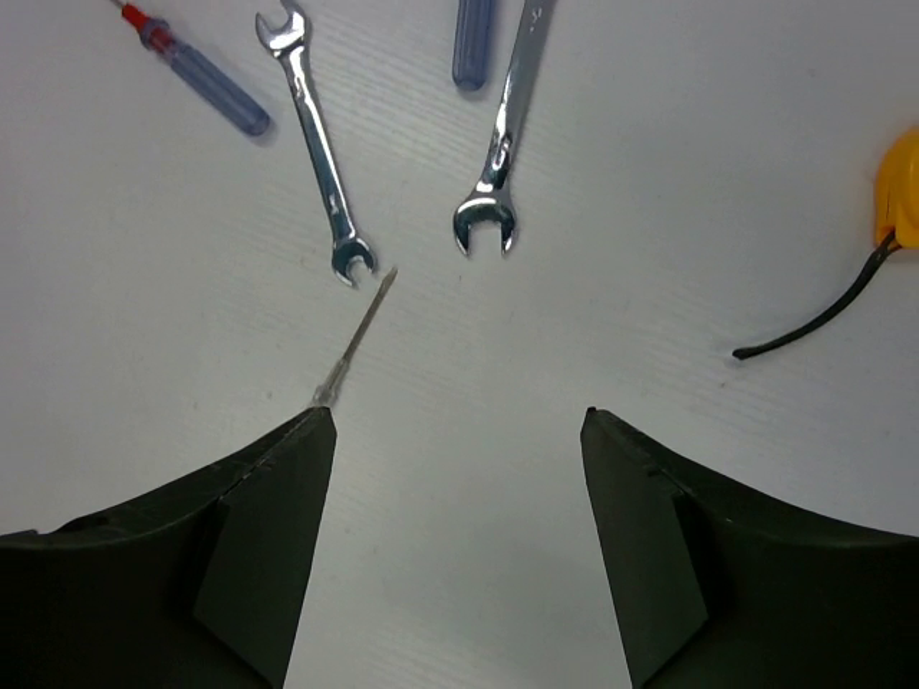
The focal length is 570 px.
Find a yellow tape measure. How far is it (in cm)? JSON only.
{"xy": [902, 201], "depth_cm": 22.7}
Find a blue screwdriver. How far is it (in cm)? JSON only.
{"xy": [474, 38], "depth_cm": 24.6}
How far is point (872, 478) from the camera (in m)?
0.253
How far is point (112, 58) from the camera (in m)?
0.271
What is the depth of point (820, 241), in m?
0.247
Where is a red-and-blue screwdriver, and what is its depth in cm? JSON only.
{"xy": [201, 73], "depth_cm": 25.7}
